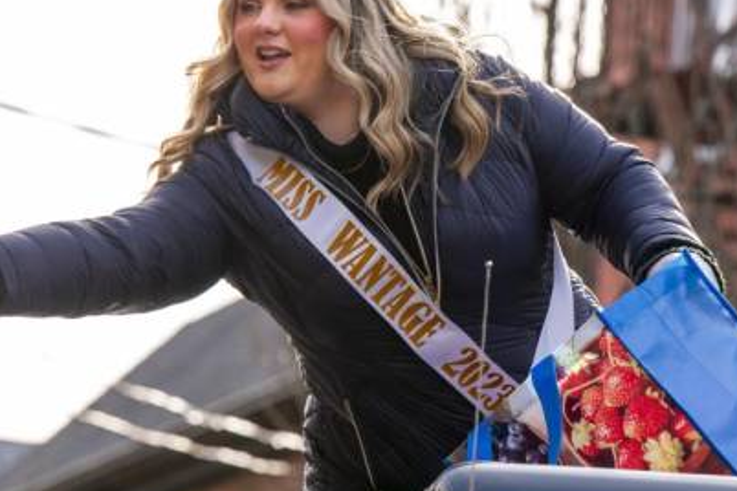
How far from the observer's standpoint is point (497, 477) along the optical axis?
4.16 metres

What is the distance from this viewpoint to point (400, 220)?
5379 millimetres

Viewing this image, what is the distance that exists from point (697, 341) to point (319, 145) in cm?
97

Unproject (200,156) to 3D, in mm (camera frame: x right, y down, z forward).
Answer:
(-317, -168, 5589)

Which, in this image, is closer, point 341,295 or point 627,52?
point 341,295

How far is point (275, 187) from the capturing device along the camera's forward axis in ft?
17.8

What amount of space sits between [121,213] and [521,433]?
3.19 ft

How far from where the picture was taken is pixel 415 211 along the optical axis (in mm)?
5356

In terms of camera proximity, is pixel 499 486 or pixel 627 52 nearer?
pixel 499 486

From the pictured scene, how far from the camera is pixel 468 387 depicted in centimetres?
538

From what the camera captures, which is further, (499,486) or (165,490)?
(165,490)

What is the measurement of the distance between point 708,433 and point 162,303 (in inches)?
48.5

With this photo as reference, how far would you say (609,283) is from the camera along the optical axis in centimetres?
2147

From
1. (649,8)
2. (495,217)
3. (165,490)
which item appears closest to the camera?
(495,217)

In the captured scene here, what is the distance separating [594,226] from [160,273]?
82 centimetres

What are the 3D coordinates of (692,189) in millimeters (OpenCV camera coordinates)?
(1787, -309, 16320)

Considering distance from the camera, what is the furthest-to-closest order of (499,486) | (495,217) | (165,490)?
1. (165,490)
2. (495,217)
3. (499,486)

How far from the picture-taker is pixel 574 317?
18.2 ft

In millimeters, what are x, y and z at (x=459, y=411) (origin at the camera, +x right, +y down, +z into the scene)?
(167, 305, 5431)

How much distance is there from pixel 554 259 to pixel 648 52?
11.5 metres

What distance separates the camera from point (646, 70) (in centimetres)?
1698

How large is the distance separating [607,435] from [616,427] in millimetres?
22

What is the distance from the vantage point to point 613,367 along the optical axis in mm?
4797
